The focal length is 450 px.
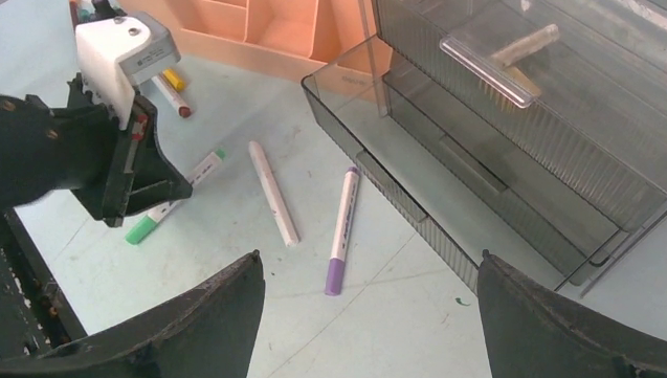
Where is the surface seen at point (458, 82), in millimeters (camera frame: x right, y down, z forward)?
(83, -71, 296)

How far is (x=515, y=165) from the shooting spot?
0.33 metres

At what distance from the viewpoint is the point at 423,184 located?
413mm

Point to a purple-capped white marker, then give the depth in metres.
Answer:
[341,230], 0.398 metres

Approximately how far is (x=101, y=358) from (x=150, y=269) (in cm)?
38.6

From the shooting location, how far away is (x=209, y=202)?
17.81 inches

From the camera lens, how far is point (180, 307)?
9.9 centimetres

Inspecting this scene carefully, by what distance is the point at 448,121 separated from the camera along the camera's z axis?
0.36m

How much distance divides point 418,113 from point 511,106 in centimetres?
13.4

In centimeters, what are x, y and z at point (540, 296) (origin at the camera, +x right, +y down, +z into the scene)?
(4.7, 2.5, 9.8)

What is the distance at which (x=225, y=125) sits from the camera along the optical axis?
49.7 centimetres

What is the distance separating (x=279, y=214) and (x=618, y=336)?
359 millimetres

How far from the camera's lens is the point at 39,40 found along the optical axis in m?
0.63

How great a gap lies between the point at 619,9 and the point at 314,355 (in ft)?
1.20

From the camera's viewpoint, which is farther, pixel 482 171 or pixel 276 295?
pixel 276 295

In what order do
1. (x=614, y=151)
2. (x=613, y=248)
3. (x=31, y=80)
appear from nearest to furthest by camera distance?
1. (x=614, y=151)
2. (x=613, y=248)
3. (x=31, y=80)

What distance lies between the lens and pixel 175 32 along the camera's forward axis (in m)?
0.54

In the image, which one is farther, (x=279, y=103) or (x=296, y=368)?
(x=279, y=103)
